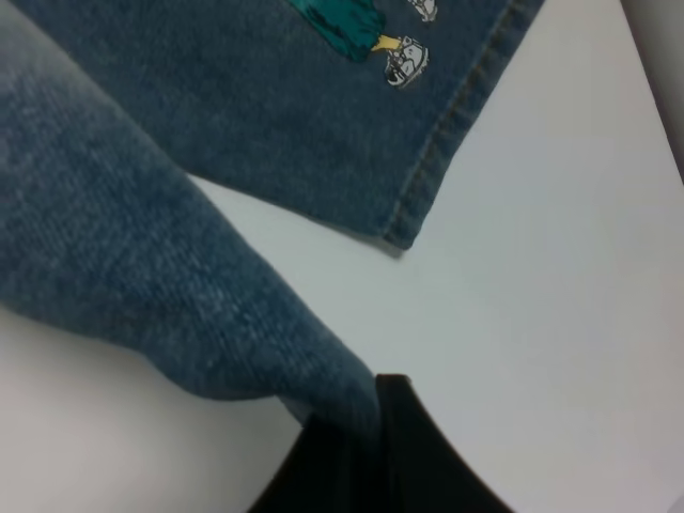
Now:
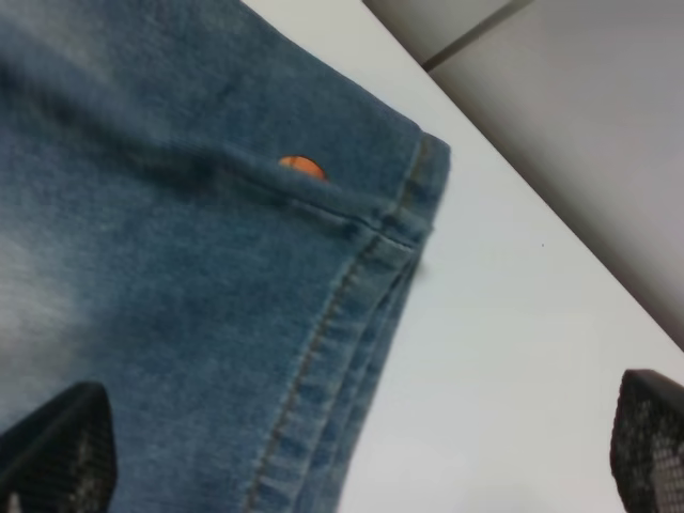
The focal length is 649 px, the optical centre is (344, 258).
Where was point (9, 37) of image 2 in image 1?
out of view
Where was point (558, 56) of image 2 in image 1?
out of view
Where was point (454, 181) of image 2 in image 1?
out of view
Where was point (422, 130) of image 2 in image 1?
out of view
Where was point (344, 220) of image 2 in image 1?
out of view
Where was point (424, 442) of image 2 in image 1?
[496, 169]
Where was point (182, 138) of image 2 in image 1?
out of view
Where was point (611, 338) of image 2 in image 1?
[641, 139]
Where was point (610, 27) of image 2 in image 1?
out of view
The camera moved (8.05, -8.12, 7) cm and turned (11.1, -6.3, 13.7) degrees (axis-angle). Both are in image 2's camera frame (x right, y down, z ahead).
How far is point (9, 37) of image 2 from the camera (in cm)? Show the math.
Same point in image 1: out of view, so can't triangulate
Estimated depth ≈ 21.4 cm
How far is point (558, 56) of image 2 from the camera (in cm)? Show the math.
Same point in image 1: out of view, so can't triangulate
Estimated depth ≈ 26.5 cm
